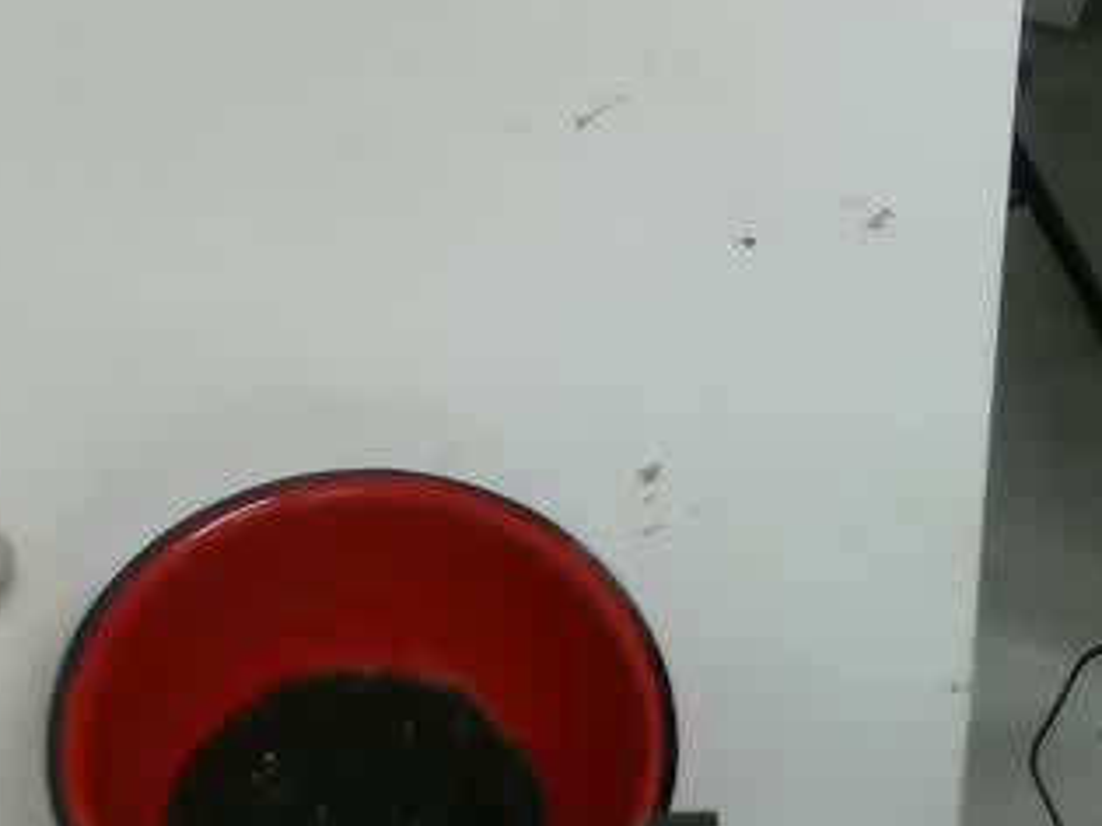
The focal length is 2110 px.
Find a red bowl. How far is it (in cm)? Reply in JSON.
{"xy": [376, 568], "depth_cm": 58.8}
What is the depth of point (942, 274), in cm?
71.4
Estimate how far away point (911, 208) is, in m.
0.72
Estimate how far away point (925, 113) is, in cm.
74.6
